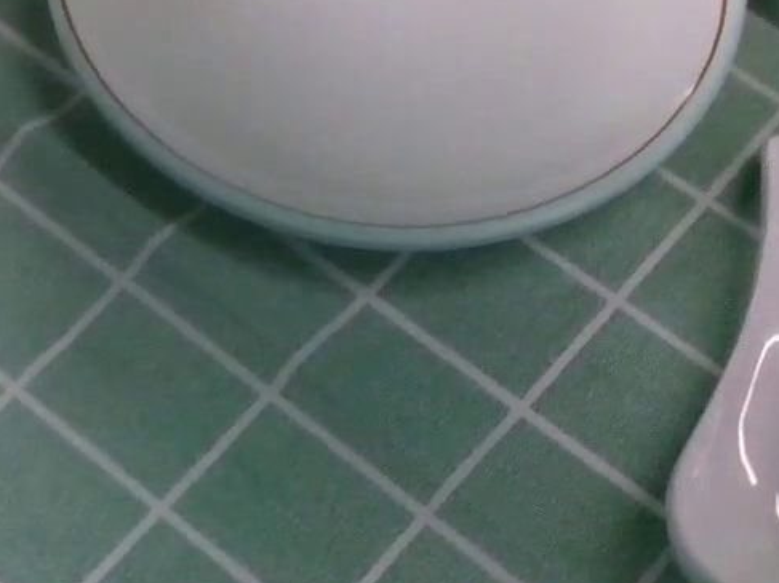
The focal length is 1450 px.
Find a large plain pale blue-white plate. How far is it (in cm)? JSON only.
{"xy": [410, 67], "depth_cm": 38.1}
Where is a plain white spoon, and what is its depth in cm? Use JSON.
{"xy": [757, 542], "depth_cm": 33.1}
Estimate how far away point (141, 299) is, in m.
0.36
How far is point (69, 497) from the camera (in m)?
0.34
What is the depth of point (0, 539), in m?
0.34
